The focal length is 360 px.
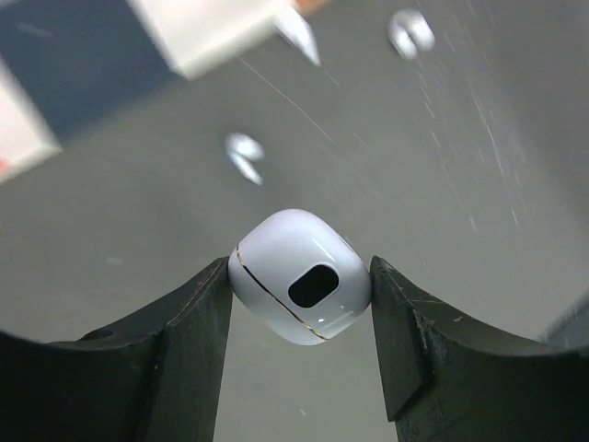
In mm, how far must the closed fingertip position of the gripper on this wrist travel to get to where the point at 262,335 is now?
145

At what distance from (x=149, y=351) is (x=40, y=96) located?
23.1 cm

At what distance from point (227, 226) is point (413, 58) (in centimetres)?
19.2

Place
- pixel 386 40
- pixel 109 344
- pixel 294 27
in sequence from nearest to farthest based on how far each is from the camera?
pixel 109 344
pixel 294 27
pixel 386 40

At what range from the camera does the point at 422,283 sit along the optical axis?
0.299 metres

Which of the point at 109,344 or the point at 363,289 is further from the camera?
the point at 363,289

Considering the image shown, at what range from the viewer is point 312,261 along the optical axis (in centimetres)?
12.4

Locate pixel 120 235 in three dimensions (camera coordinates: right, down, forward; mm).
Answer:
(-122, 9, 244)

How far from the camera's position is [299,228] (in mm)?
126

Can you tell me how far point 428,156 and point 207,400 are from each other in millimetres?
247

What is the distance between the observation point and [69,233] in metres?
0.237

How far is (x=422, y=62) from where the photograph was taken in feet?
0.915

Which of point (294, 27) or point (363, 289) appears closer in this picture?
point (363, 289)

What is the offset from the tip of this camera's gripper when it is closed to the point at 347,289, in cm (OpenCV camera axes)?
(1.6, 0.5, -2.1)

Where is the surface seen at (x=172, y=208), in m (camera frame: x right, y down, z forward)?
(-0.088, -0.009, 0.250)

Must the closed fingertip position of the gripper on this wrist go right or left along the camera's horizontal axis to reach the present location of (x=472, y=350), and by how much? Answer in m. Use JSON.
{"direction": "right", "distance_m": 0.028}

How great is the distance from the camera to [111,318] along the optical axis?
0.248m

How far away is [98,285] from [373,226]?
0.670ft

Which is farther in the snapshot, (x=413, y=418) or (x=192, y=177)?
(x=192, y=177)

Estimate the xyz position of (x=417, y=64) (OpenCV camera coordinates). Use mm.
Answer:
(92, -122, 278)

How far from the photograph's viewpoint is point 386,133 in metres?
0.279

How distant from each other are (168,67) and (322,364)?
24.6cm

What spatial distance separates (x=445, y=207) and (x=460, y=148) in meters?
0.050

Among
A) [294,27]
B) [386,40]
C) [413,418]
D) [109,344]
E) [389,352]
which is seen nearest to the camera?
[109,344]

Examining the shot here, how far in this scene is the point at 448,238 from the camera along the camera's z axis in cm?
30.0

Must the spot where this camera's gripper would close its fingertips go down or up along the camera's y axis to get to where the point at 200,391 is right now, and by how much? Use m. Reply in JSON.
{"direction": "down", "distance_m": 0.029}

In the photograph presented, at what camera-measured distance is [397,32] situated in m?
0.271
